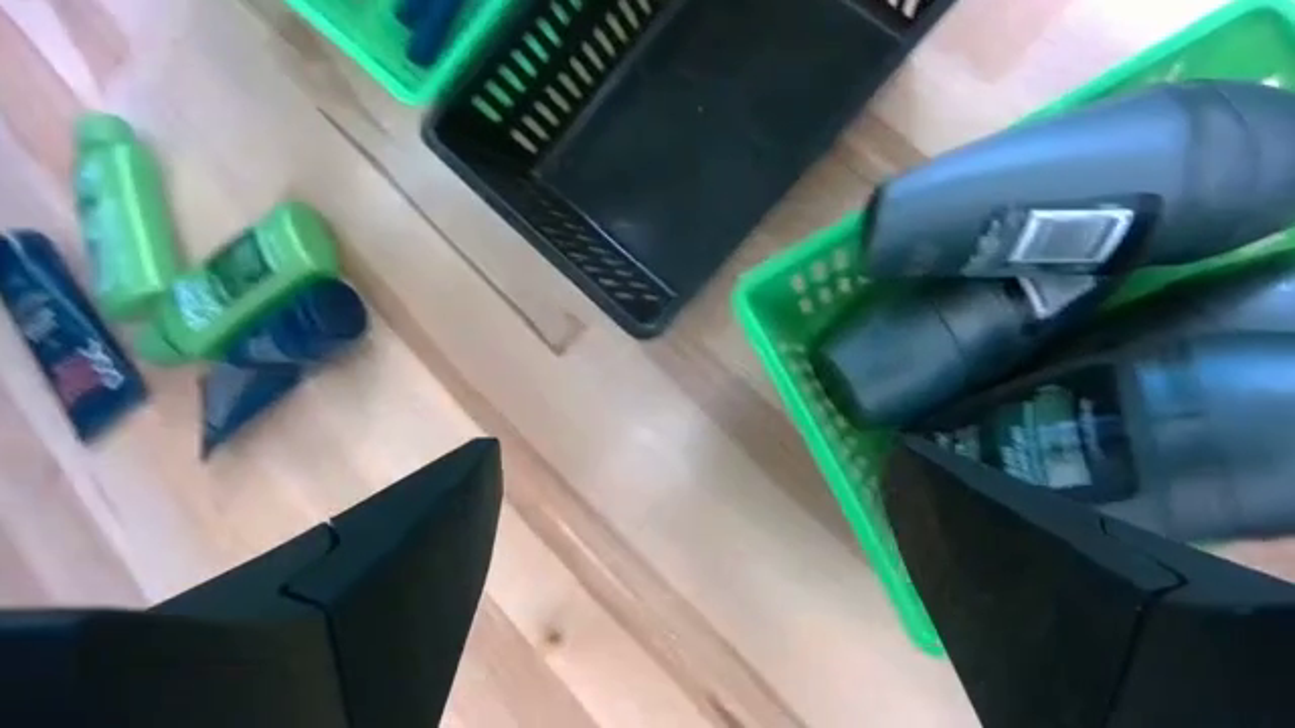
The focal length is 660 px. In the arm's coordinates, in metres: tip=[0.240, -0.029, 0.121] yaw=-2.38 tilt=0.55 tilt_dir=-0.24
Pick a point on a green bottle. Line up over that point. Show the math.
Green bottle: at (280, 255)
Spot straight below the gripper: (788, 445)
Error right in the picture ≈ -0.201 m
Error up in the picture ≈ 0.077 m
Picture right, in the arm's axes = (cos(yaw), sin(yaw)) = (cos(-2.38), sin(-2.38)) = (-0.724, -0.690)
Picture up, in the arm's axes = (-sin(yaw), cos(yaw)) = (0.690, -0.724)
Move = error right * picture right + error up * picture up = -0.201 * (-0.724, -0.690) + 0.077 * (0.690, -0.724) = (0.199, 0.083) m
New position = tip + move = (0.240, -0.029) + (0.199, 0.083) = (0.439, 0.054) m
Distance to move = sqrt(0.199^2 + 0.083^2) = 0.216 m
Lined up already (within 0.02 m)? 0.216 >= 0.02, so no
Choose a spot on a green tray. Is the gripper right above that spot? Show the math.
Green tray: at (802, 286)
Spot straight below the gripper: (788, 445)
Error right in the picture ≈ 0.008 m
Error up in the picture ≈ 0.049 m
Picture right, in the arm's axes = (cos(yaw), sin(yaw)) = (cos(-2.38), sin(-2.38)) = (-0.724, -0.690)
Picture up, in the arm's axes = (-sin(yaw), cos(yaw)) = (0.690, -0.724)
Move = error right * picture right + error up * picture up = 0.008 * (-0.724, -0.690) + 0.049 * (0.690, -0.724) = (0.028, -0.041) m
New position = tip + move = (0.240, -0.029) + (0.028, -0.041) = (0.268, -0.070) m
Distance to move = sqrt(0.028^2 + (-0.041)^2) = 0.050 m
Lined up (within 0.02 m)? 0.050 >= 0.02, so no
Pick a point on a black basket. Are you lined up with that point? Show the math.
Black basket: at (640, 114)
Spot straight below the gripper: (788, 445)
Error right in the picture ≈ -0.054 m
Error up in the picture ≈ 0.127 m
Picture right, in the arm's axes = (cos(yaw), sin(yaw)) = (cos(-2.38), sin(-2.38)) = (-0.724, -0.690)
Picture up, in the arm's axes = (-sin(yaw), cos(yaw)) = (0.690, -0.724)
Move = error right * picture right + error up * picture up = -0.054 * (-0.724, -0.690) + 0.127 * (0.690, -0.724) = (0.127, -0.055) m
New position = tip + move = (0.240, -0.029) + (0.127, -0.055) = (0.367, -0.084) m
Distance to move = sqrt(0.127^2 + (-0.055)^2) = 0.138 m
Lined up (within 0.02 m)? 0.138 >= 0.02, so no
